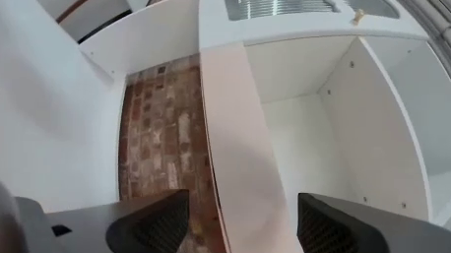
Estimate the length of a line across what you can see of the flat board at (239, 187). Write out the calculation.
Actual size ≈ 7.0 cm
Edges: (217, 194), (279, 177)
Size in pixels = √((279 − 217)² + (194 − 177)²) = 64 px
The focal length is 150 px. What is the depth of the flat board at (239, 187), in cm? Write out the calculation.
Depth = focal length × actual size / size in pixels = 150 × 7.0 / 64 = 16.4 cm
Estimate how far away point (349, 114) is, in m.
0.329
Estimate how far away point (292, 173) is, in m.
0.393
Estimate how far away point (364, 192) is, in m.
0.292
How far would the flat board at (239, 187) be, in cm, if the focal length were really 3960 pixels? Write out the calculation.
Depth = focal length × actual size / size in pixels = 3960 × 7.0 / 64 = 433.1 cm
